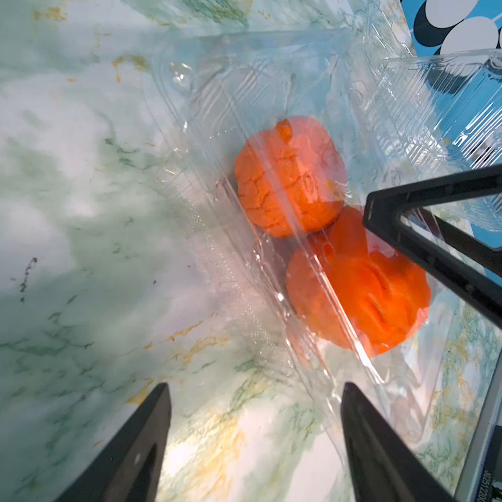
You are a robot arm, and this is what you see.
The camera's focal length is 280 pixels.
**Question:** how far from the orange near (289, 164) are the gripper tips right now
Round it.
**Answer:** approximately 10 cm

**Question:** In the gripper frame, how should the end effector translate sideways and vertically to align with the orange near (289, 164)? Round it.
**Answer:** 2 cm to the right, 5 cm up

